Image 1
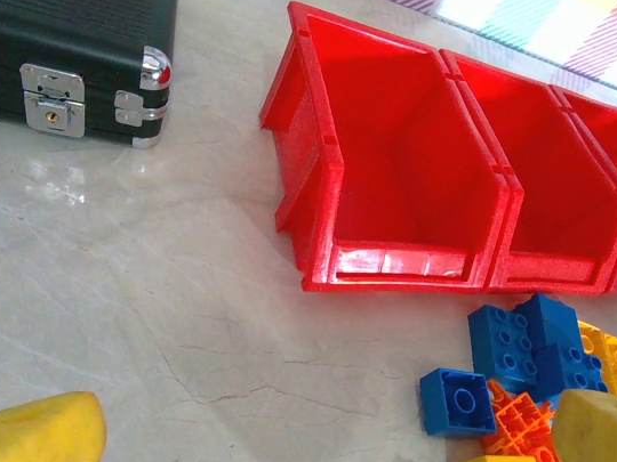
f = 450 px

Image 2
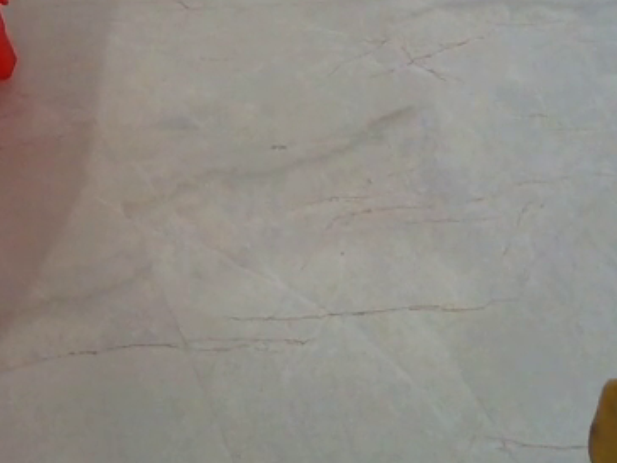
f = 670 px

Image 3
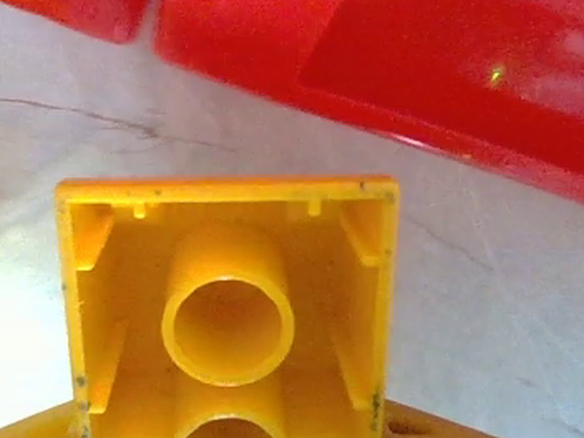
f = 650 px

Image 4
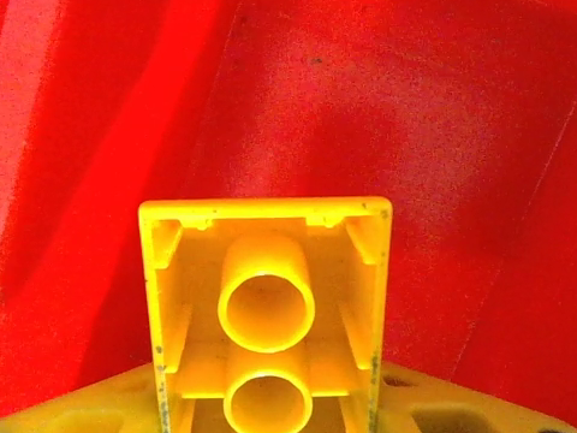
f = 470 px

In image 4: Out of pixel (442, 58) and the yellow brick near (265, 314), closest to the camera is the yellow brick near (265, 314).
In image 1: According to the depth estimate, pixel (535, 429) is 24 cm from the camera.
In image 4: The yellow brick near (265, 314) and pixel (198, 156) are 8 cm apart.
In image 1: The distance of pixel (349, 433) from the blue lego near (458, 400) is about 7 cm.
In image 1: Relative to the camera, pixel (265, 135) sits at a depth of 33 cm.
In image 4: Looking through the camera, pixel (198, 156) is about 14 cm away.
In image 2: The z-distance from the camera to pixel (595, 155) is 21 cm.
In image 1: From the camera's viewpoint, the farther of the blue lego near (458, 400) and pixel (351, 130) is pixel (351, 130).
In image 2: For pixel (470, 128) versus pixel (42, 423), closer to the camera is pixel (42, 423).
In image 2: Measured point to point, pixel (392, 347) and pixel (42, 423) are 9 cm apart.
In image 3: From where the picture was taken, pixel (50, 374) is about 11 cm away.
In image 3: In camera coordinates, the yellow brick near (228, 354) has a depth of 7 cm.
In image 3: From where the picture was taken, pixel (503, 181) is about 11 cm away.
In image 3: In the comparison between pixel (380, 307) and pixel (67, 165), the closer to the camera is pixel (380, 307).
